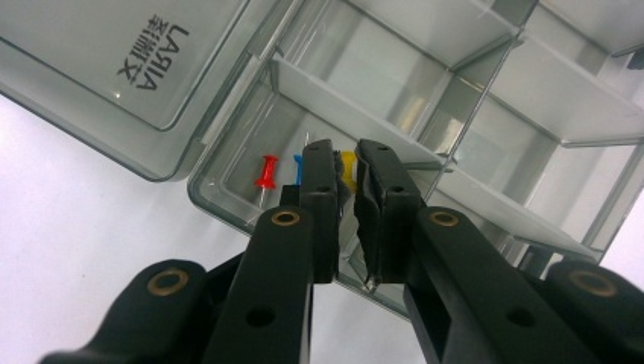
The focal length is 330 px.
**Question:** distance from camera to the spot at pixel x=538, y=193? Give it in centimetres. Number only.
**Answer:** 15.4

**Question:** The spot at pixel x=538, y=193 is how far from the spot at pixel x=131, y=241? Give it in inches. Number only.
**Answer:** 7.2

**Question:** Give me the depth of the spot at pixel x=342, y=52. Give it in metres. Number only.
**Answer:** 0.139

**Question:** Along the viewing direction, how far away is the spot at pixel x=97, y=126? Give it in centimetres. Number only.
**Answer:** 11.6

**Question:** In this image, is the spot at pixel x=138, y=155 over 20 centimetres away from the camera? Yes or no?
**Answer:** no

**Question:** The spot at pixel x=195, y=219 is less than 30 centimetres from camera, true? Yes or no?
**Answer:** yes

